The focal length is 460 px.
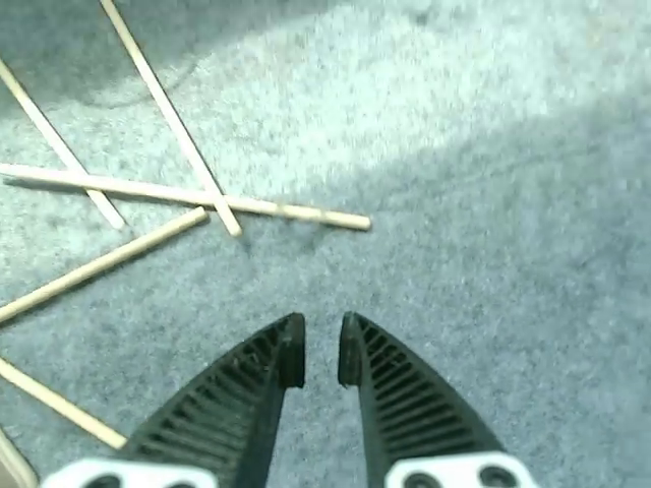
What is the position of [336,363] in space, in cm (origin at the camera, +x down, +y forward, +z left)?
(5.6, 21.6, 0.0)

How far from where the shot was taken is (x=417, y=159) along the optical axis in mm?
233

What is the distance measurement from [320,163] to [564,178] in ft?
0.398

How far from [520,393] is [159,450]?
17.8 centimetres

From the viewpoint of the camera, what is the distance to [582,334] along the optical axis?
215 millimetres

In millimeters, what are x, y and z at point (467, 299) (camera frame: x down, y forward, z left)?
(26, 220, -63)

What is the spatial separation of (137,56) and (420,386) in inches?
9.21

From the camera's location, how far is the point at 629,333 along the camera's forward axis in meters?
0.214

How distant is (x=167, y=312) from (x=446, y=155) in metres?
0.159

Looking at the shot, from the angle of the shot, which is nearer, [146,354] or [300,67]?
[146,354]

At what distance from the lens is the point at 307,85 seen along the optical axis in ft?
0.796

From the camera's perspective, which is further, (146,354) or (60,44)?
(60,44)

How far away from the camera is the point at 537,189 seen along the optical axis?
8.97 inches

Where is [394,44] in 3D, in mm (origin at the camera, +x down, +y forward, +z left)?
(-107, 244, -31)

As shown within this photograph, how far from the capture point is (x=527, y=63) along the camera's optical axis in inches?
9.43

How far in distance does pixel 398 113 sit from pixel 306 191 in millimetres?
63

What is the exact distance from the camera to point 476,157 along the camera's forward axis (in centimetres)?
23.2

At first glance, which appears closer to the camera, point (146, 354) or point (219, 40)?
point (146, 354)

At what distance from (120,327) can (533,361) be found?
196mm

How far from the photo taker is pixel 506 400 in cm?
21.1

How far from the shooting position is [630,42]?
9.41 inches
